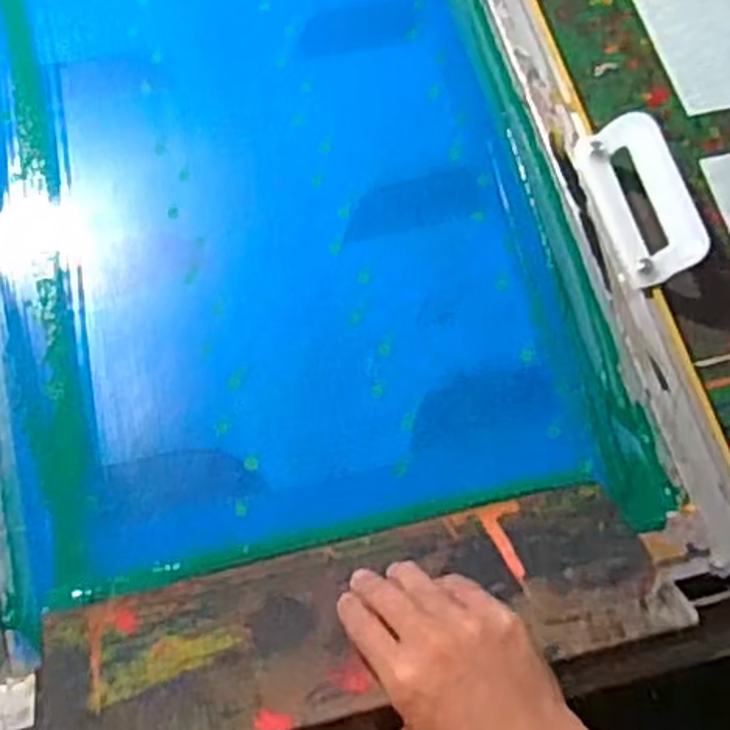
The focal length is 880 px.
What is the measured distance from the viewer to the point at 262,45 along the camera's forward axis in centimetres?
70.8

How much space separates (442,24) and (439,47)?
0.023 m

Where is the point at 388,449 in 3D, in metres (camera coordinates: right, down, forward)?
(0.014, 0.058, 0.633)

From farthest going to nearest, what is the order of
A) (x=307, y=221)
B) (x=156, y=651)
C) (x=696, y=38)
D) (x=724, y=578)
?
(x=696, y=38) → (x=307, y=221) → (x=724, y=578) → (x=156, y=651)

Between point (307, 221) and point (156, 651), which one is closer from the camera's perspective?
point (156, 651)

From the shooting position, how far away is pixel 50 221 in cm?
64.7

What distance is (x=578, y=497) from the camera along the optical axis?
1.997 ft

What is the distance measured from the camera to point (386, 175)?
2.259 feet

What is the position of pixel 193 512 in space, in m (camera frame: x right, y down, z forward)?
(-0.118, 0.099, 0.600)

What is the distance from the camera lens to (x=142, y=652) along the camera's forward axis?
1.759 feet

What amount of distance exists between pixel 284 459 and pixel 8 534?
0.632ft

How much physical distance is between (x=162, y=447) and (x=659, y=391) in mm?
345

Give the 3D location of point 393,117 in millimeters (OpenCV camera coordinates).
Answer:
(21, -201, 704)

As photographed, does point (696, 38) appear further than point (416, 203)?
Yes

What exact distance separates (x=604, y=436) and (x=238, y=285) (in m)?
0.281

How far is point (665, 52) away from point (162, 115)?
0.423 meters

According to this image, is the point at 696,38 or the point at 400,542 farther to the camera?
the point at 696,38

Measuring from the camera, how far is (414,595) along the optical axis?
52.3 centimetres

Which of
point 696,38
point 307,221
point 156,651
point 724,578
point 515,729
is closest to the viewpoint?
point 515,729

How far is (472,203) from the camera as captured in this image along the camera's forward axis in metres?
0.691

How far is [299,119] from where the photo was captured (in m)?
0.693

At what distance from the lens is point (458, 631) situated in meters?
0.484

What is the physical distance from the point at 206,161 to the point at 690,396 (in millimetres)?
391
